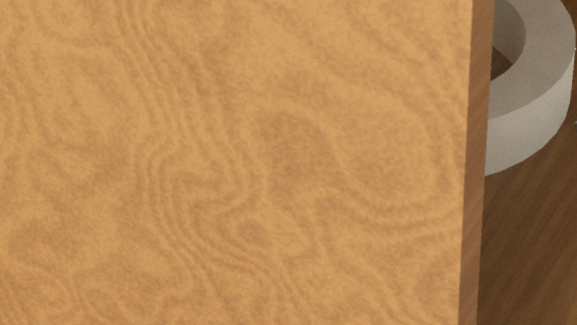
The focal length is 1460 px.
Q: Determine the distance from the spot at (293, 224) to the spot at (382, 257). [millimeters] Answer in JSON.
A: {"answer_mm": 20}
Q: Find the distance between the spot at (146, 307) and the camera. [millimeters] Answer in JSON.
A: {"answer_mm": 335}
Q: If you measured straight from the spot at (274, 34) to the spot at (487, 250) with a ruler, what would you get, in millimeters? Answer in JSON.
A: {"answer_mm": 216}
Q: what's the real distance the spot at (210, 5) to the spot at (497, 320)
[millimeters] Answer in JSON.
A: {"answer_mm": 203}
